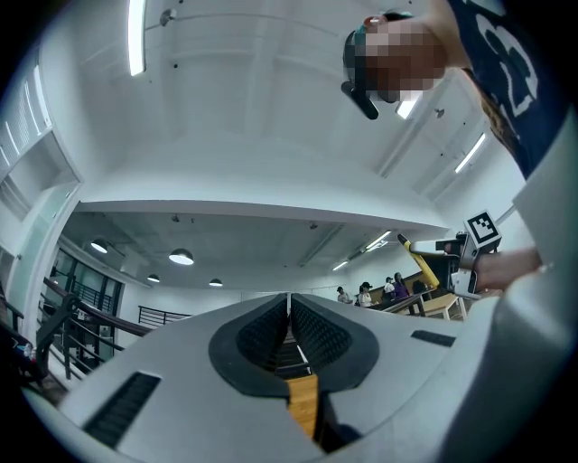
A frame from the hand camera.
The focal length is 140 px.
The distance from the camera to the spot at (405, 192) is 8.8 feet.
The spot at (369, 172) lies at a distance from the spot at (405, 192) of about 3.8 feet.
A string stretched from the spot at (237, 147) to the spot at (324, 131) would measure 5.1 feet.
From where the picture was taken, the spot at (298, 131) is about 6.9 feet away.
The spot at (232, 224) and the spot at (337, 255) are 16.2 feet apart.
